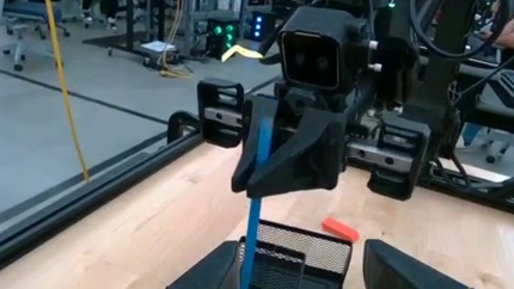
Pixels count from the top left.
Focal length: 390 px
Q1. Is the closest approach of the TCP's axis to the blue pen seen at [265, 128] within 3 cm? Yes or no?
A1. Yes.

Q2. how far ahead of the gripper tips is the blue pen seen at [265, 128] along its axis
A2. 15.4 cm forward.

